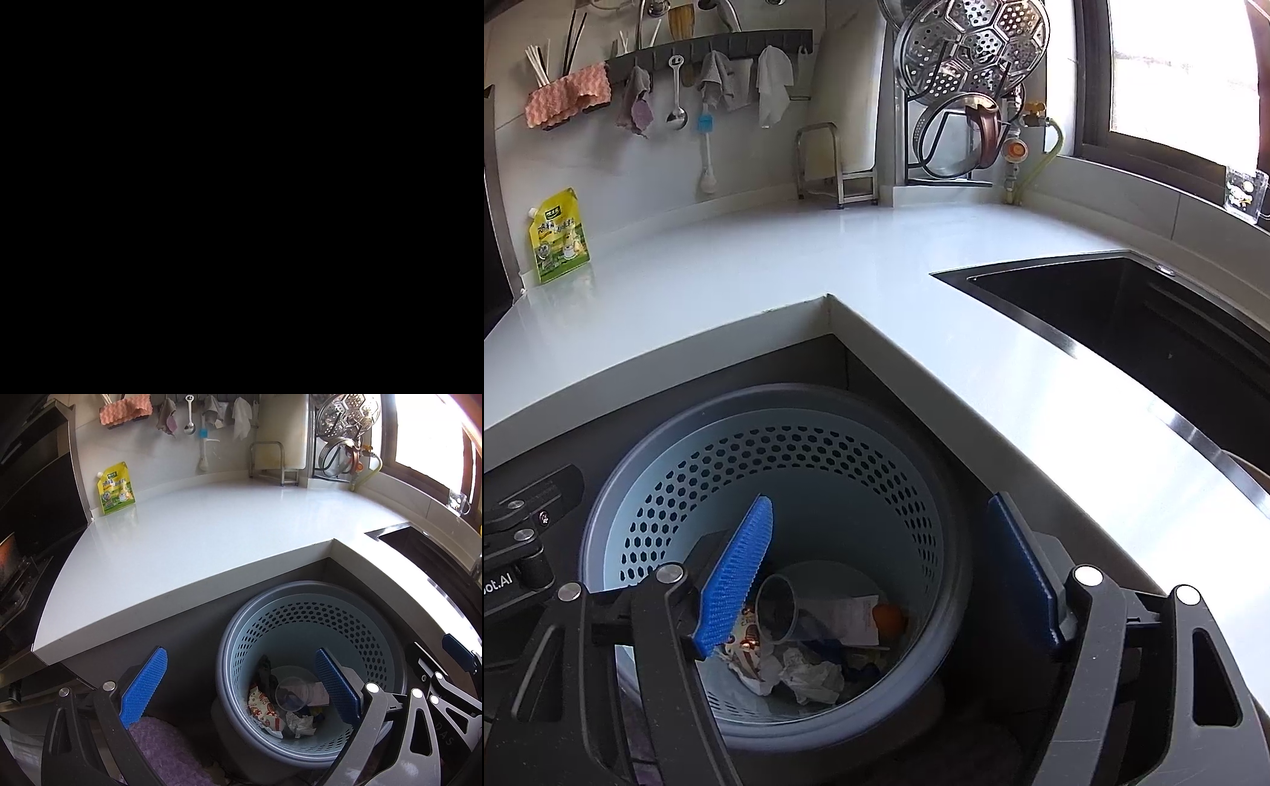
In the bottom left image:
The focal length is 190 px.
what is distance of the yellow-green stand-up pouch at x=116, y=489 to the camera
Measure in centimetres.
Close to 46.1 cm.

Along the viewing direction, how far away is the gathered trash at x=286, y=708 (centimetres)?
It's 33.3 cm away.

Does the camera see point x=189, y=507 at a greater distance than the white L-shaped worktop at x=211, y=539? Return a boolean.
true

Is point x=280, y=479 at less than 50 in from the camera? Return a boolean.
true

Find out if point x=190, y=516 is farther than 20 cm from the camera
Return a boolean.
true

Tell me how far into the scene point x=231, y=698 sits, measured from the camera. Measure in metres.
0.170 m, roughly.

